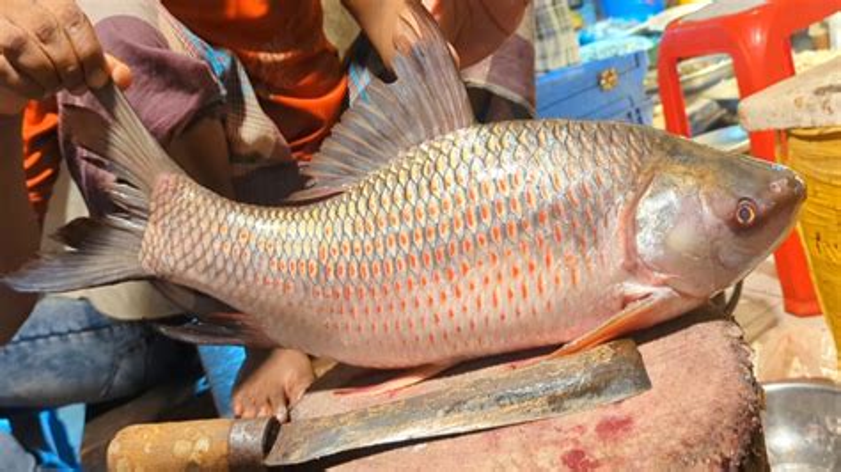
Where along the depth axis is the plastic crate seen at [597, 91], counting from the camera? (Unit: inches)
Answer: 99.3 in
